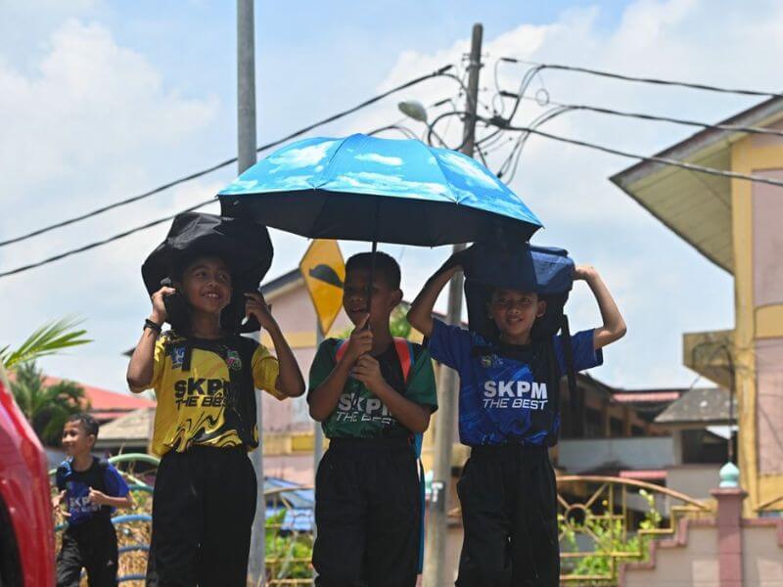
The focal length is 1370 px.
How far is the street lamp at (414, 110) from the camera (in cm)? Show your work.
Edges: (398, 103), (427, 118)
Physical size ≈ 36.6 cm
Size in pixels = sqrt((427 - 398)^2 + (118 - 103)^2) = 33 px
Depth = focal length * physical size / size in pixels = 1370 * 36.6 / 33 = 1519.5 cm
